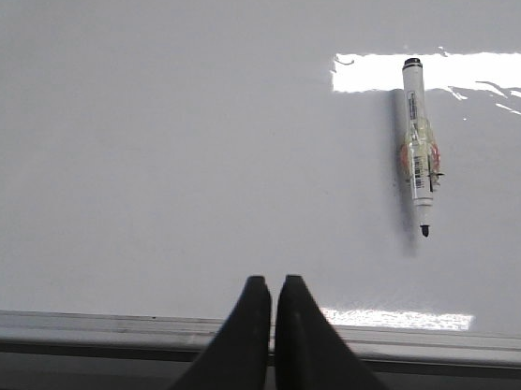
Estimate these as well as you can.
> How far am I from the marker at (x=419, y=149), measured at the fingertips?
~248 millimetres.
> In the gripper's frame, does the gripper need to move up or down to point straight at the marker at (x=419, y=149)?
Down.
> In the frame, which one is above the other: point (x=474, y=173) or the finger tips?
Point (x=474, y=173).
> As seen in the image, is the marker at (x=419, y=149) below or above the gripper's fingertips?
Above.
